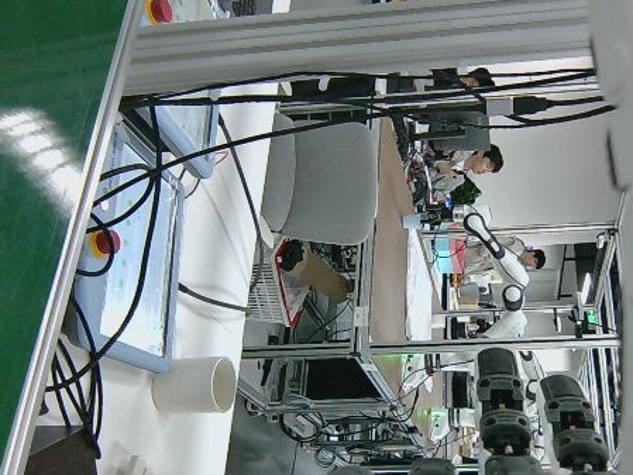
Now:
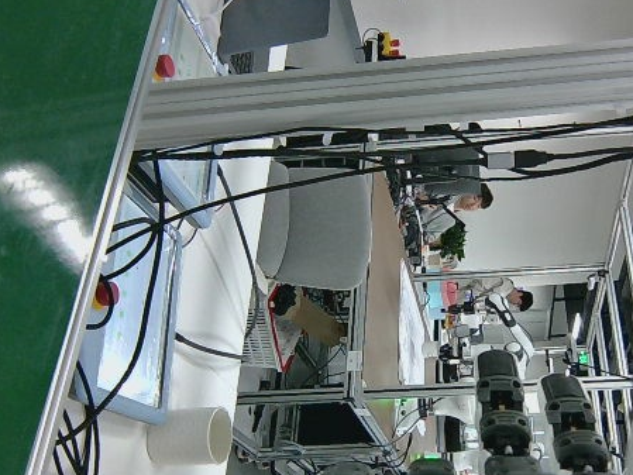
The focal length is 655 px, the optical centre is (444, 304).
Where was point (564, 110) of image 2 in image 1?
[563, 55]
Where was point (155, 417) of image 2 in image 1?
[159, 366]
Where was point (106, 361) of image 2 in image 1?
[108, 309]
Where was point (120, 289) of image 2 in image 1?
[121, 237]
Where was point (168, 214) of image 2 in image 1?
[165, 161]
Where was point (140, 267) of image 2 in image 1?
[140, 215]
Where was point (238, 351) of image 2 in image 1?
[243, 303]
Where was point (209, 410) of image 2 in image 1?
[212, 360]
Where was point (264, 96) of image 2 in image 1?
[259, 39]
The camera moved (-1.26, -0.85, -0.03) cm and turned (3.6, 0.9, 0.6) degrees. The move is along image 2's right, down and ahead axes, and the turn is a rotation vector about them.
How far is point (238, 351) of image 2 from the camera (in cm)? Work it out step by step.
Same point in image 1: (243, 303)
Lens distortion: small
Without the rotation = (243, 303) rotated by (-3.6, -0.9, -0.6) degrees = (231, 346)
Shift in x = 231 − 238 = -7 px, too small to triangulate
Depth ≈ 127.6 cm
